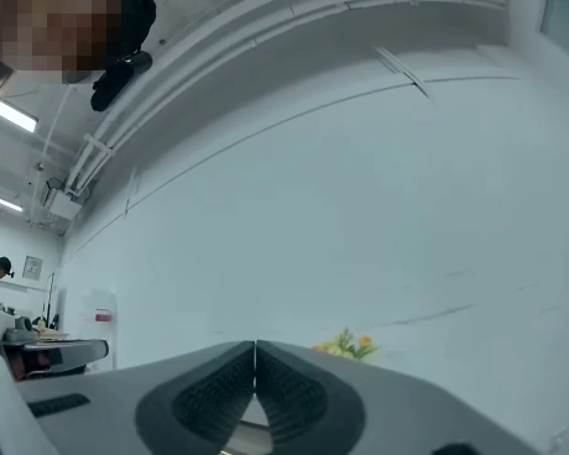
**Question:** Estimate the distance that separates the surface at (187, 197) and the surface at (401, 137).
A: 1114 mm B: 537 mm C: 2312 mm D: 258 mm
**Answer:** A

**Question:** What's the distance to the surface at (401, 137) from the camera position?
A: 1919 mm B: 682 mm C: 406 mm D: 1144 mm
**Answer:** B

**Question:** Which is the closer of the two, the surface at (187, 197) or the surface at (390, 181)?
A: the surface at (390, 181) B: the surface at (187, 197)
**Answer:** A

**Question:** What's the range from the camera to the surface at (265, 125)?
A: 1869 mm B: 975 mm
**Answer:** B

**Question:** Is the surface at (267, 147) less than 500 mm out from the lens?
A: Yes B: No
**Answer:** B

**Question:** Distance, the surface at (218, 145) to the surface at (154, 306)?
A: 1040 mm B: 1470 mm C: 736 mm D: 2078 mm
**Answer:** A

